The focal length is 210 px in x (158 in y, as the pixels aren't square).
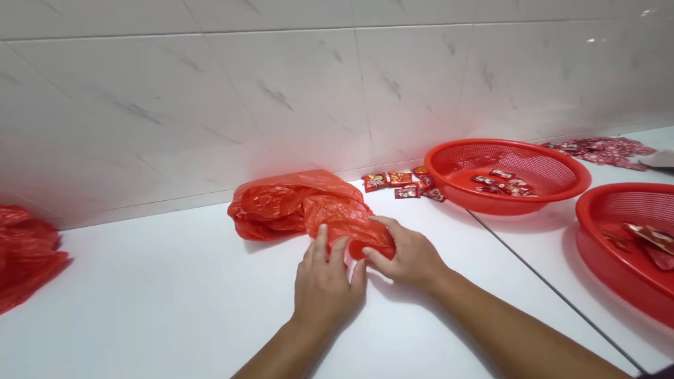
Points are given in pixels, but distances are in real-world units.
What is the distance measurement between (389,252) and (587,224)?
12.36 inches

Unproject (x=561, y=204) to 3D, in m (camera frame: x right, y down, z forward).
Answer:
(0.546, 0.053, 0.413)

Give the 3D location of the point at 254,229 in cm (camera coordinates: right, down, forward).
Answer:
(-15.7, 10.5, 47.2)

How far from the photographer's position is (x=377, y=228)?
0.352 meters

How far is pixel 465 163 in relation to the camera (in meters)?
0.623

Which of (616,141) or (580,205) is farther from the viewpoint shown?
(616,141)

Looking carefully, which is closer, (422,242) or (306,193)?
(422,242)

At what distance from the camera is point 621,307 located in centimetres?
23.3

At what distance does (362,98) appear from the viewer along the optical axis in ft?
1.550

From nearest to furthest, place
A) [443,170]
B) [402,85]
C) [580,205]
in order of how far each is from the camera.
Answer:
[580,205], [402,85], [443,170]

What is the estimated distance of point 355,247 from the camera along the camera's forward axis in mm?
423

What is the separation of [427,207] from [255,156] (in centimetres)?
46.9

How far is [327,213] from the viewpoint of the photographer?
16.12 inches

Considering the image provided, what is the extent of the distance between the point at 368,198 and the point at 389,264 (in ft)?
1.028

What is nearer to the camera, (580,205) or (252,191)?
(580,205)

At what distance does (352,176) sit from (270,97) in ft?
1.083

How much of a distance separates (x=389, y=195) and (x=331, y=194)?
0.174 m

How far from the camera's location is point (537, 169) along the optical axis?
52.2 cm

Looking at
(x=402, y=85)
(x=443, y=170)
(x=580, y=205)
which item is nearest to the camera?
(x=580, y=205)

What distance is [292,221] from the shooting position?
51.6 centimetres

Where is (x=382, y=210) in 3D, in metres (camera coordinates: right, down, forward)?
(0.118, 0.070, 0.531)

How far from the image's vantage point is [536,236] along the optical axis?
36.1 cm

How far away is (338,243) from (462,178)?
1.418 ft
